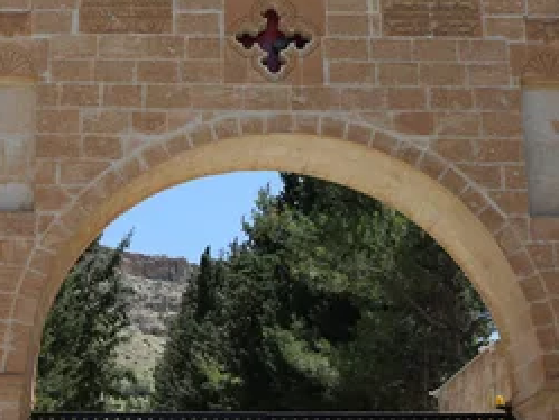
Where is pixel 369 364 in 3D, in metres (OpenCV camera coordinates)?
(1.41, 2.45, 21.02)

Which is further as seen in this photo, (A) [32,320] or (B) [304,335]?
(B) [304,335]

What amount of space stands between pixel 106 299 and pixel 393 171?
19.5 meters

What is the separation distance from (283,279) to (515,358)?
1855 cm

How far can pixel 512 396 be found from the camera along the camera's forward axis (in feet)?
33.7

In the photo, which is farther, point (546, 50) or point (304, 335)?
point (304, 335)

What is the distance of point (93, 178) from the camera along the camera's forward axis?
930cm

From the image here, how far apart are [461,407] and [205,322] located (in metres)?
24.5

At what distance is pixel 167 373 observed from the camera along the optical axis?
45.7 m

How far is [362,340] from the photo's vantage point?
69.7ft

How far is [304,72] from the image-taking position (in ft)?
31.7

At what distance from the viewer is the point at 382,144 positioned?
31.5 feet

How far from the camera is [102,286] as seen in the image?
3147 centimetres

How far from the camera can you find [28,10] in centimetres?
956

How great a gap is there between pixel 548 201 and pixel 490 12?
1477 millimetres

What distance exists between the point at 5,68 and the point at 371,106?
107 inches

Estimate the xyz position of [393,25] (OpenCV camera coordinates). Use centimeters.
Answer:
(86, -138, 982)

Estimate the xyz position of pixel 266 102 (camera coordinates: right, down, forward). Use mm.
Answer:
(-99, -791, 9559)

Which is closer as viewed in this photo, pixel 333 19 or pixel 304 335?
pixel 333 19

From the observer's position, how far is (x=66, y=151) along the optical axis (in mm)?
9334

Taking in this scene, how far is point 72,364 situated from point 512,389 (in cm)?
1480
